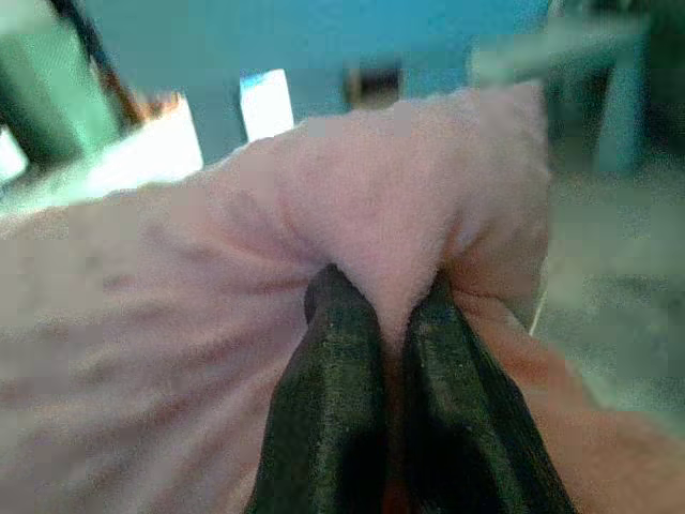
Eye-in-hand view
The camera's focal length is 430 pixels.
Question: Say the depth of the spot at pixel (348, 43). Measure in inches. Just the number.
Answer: 12.3

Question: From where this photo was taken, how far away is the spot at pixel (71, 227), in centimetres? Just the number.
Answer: 14.1

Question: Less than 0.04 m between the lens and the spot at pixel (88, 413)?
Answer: no

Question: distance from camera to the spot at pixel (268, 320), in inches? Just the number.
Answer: 4.1

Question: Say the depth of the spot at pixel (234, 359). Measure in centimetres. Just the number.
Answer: 10.2

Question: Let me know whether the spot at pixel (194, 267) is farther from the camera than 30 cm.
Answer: no

